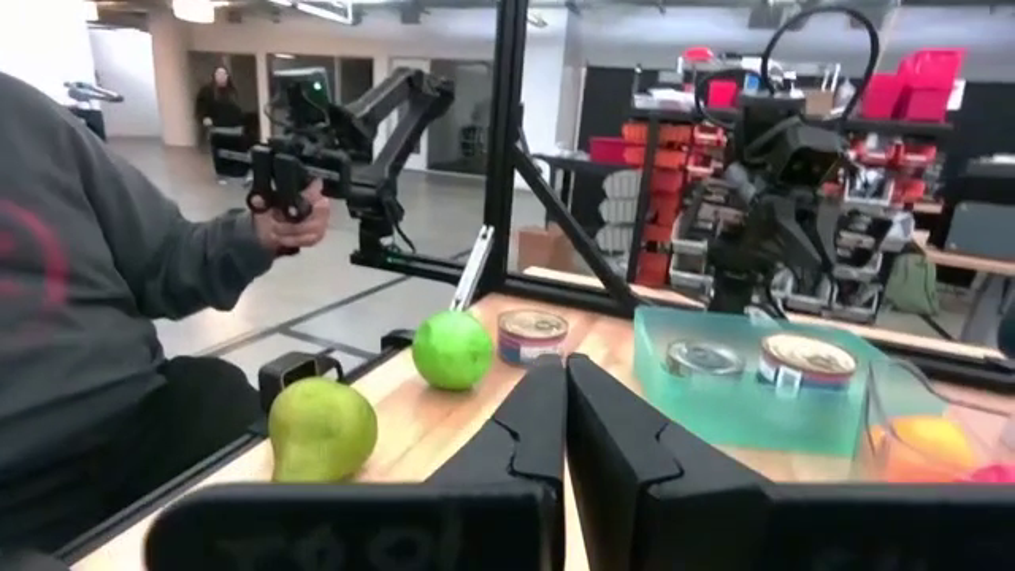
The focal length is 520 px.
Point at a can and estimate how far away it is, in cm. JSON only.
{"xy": [801, 364], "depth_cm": 48.0}
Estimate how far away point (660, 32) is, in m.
4.30
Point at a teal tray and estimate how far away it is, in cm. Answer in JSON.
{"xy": [731, 410], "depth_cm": 47.5}
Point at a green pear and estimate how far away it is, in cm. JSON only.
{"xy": [322, 417], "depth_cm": 36.5}
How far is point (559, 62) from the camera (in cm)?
453.1
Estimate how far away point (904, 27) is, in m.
3.65
